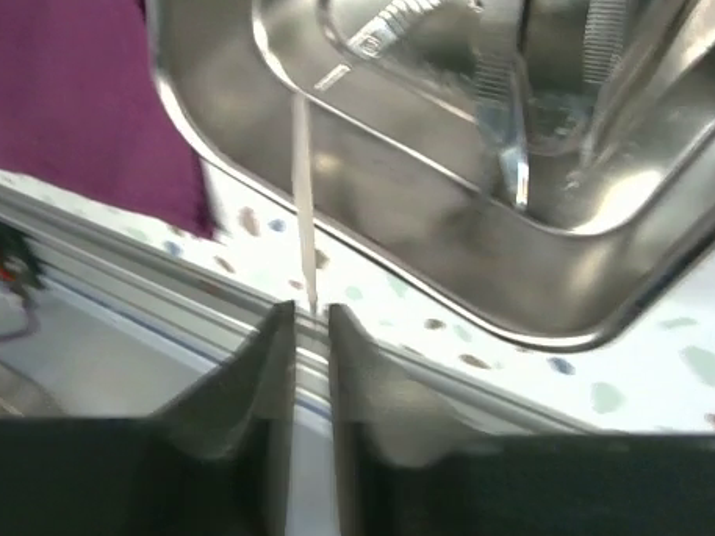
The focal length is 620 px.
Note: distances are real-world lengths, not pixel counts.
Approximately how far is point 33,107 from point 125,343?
250 millimetres

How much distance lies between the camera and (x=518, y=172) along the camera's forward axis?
0.201 meters

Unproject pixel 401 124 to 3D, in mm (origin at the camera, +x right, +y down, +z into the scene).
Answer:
(15, -50, 211)

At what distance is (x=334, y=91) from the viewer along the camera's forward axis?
0.217m

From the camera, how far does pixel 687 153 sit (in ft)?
0.560

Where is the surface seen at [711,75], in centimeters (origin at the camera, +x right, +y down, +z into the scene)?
(8.7, -4.7, 15.4)

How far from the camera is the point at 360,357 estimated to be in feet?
0.344

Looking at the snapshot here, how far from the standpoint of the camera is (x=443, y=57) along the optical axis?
0.186m

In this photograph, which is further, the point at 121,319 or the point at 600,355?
the point at 121,319

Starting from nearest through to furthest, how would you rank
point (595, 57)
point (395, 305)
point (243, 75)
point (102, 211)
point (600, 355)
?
point (595, 57) < point (243, 75) < point (600, 355) < point (395, 305) < point (102, 211)

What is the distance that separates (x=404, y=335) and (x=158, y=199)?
151mm

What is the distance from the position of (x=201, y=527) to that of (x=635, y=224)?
17.0 centimetres

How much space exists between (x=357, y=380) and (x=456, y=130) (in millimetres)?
127

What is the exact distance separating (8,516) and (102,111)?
304 mm

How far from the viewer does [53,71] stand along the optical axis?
0.299 m

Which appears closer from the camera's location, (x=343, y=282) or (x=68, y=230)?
(x=343, y=282)

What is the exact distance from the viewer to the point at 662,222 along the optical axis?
188 mm

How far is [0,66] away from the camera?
12.71 inches

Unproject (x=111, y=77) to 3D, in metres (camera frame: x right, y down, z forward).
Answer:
(-0.115, -0.089, 0.277)

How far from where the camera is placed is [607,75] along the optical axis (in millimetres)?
166

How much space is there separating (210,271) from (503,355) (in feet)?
0.585

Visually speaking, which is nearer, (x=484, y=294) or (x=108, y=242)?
(x=484, y=294)

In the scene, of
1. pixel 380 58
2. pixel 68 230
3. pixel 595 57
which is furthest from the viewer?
pixel 68 230
